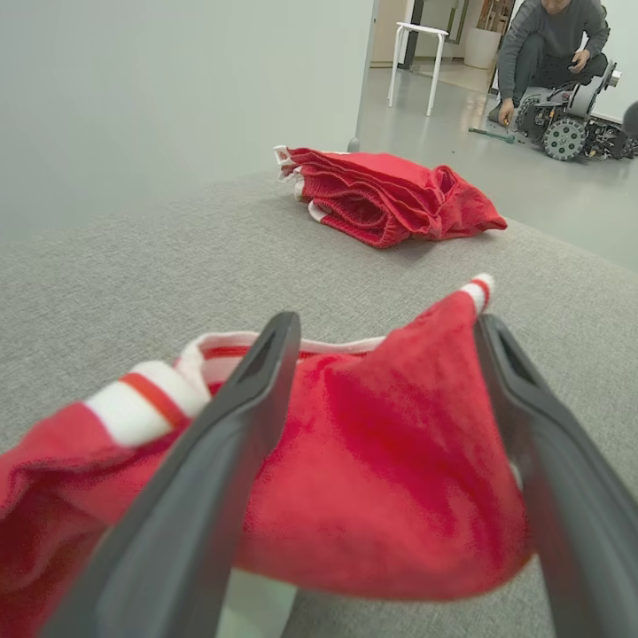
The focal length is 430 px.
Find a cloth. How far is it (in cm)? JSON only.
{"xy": [378, 198], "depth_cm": 32.5}
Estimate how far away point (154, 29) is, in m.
0.563
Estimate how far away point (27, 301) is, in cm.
22.6
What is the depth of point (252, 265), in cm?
29.2
